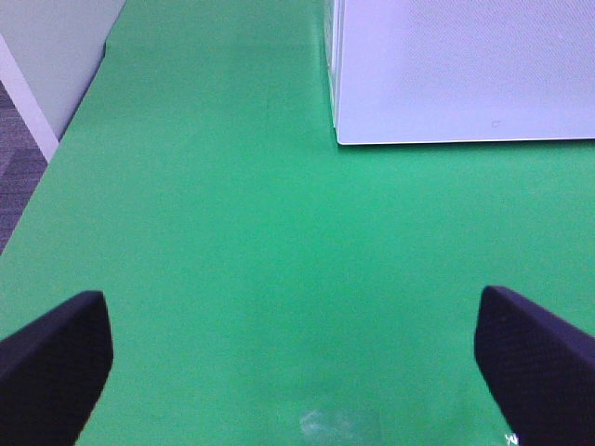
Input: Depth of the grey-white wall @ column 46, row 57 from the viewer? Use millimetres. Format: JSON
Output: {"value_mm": 591}
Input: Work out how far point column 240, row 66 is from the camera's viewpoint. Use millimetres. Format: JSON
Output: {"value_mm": 689}
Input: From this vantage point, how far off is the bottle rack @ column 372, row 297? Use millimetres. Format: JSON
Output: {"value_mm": null}
